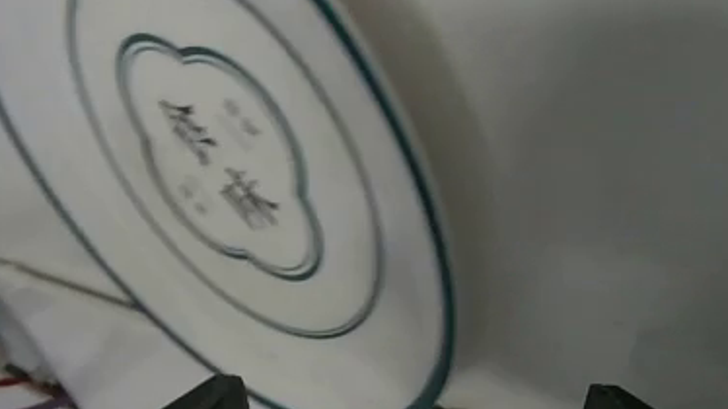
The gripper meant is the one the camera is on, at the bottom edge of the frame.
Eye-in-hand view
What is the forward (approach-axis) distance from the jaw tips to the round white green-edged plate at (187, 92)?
Approx. 0.089 meters.
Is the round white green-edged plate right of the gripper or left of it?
Left.
